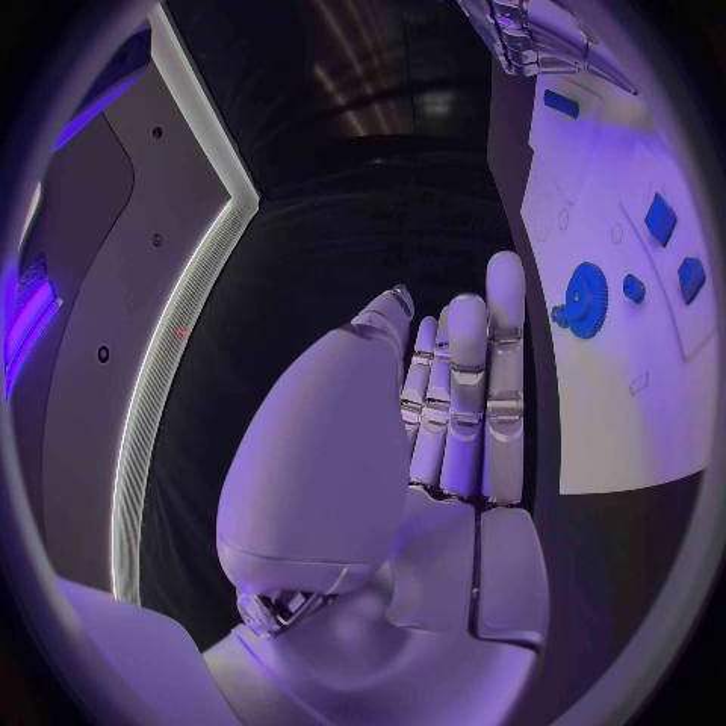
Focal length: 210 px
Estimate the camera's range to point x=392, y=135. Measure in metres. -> Point x=392, y=135 sits about 1.020 m away.
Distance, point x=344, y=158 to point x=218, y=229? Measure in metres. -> About 1.053 m, straight-line.
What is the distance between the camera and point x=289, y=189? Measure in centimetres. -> 142.0 cm from the camera.
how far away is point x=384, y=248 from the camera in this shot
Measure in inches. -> 35.0 in or so.
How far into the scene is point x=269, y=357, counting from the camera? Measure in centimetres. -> I'd say 84.2 cm.
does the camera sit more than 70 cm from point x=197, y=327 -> Yep
